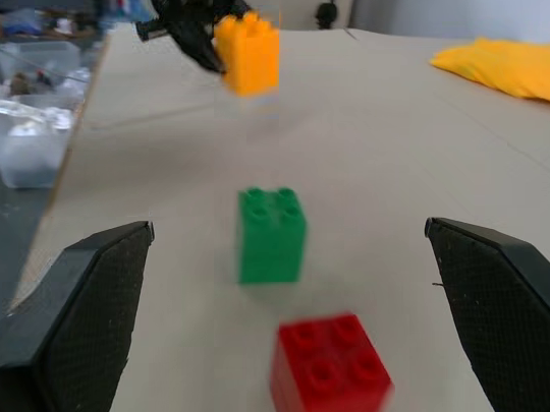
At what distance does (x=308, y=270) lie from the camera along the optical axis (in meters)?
0.22

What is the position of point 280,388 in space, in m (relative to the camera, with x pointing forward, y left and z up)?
(0.148, -0.002, -0.067)

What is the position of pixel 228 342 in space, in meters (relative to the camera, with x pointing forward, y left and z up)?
(0.181, 0.021, -0.061)

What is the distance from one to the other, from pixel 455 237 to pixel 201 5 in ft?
0.92

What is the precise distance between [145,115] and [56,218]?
15.7 centimetres

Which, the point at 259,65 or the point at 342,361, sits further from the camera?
the point at 259,65

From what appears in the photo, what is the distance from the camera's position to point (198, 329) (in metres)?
0.19

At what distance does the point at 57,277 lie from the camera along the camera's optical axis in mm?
68

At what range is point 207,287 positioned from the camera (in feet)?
0.68

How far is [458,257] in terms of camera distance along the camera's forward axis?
0.09 meters

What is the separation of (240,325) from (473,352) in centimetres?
12.4

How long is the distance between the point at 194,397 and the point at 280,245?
0.08m

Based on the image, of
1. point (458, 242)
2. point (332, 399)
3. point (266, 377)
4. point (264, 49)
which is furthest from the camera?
point (264, 49)

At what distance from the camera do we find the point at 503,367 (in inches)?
2.84

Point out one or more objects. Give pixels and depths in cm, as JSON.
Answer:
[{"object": "red cube", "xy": [331, 378], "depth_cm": 12.7}]

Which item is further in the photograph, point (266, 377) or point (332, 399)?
point (266, 377)

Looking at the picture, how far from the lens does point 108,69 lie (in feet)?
1.52

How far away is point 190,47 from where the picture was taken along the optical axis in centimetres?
28.4
